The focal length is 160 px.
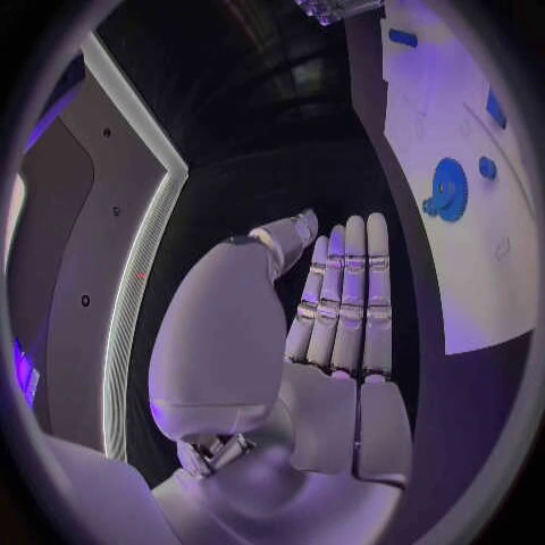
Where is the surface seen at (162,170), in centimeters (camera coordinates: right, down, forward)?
(-117.1, -86.1, 123.0)

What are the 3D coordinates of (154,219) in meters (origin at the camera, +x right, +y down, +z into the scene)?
(-1.136, -0.408, 1.171)

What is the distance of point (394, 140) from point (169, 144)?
1.98 m

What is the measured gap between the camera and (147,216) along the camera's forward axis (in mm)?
1116

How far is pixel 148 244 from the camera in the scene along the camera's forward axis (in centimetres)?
112.3

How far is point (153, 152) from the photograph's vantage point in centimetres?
114.3

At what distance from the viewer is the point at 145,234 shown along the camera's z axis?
1.11 m

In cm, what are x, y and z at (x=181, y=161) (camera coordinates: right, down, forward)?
(-103.0, -98.5, 134.7)

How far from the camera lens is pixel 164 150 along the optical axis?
121.5cm

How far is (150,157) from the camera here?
1126 millimetres

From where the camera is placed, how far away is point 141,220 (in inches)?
43.09

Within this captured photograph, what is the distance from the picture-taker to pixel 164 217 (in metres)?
1.23

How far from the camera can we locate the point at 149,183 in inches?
44.85
